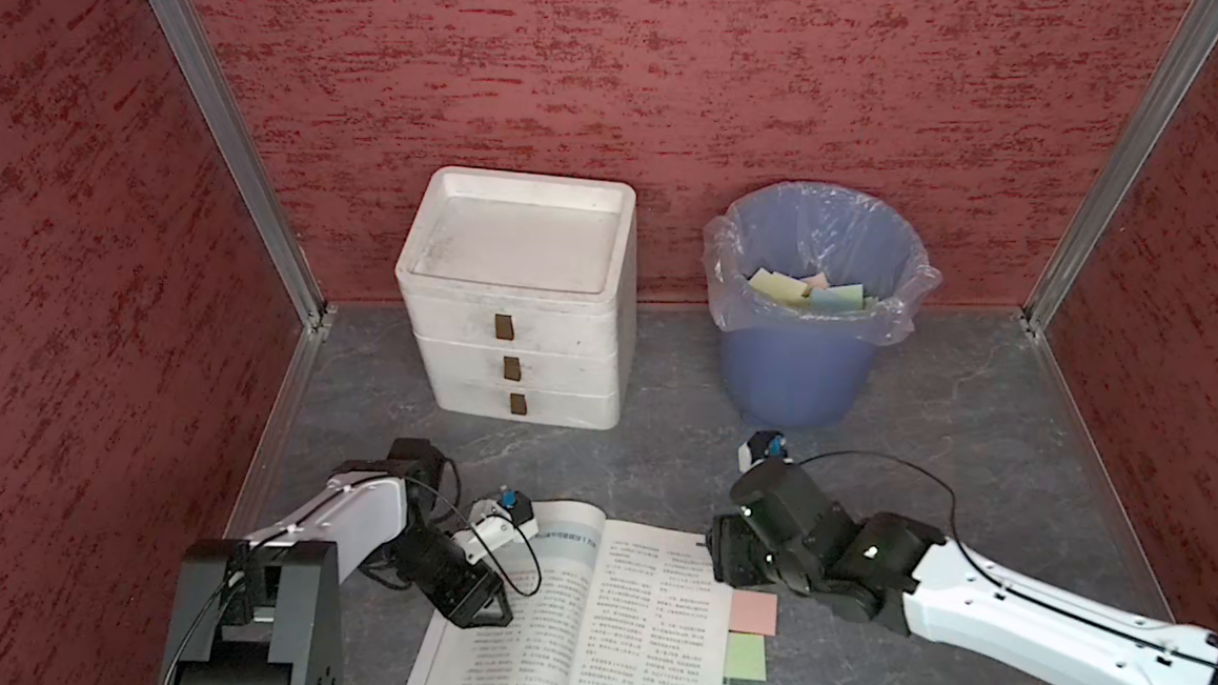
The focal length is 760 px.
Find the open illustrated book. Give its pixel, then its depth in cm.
(617, 632), 88.5 cm
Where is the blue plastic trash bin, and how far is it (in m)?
(806, 317), 0.846 m
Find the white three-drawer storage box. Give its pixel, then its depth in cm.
(524, 308), 91.1 cm
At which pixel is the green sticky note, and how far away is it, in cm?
(745, 659), 87.8 cm
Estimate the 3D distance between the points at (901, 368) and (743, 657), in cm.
52.0
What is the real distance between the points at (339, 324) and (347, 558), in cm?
72.6
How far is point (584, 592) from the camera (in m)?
0.907
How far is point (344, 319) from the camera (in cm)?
122.3
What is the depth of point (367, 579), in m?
0.756
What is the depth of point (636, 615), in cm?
90.3
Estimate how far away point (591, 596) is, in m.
0.914
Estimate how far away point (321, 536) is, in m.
0.527
